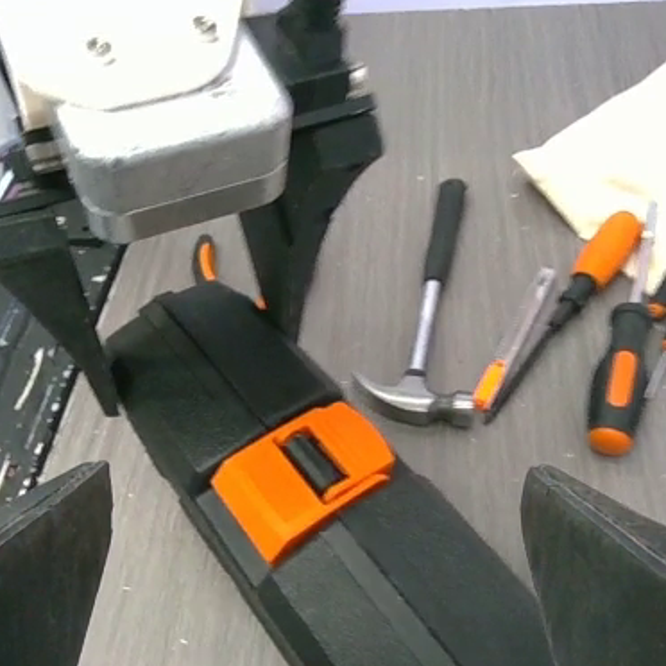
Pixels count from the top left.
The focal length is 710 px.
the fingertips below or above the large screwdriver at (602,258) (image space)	below
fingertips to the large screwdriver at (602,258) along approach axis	273 millimetres
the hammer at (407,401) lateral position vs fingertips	right: 50 millimetres
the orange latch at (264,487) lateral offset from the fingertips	left: 17 millimetres
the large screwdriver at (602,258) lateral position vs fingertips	right: 180 millimetres
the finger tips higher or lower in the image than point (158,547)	higher
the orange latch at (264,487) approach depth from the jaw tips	41 millimetres
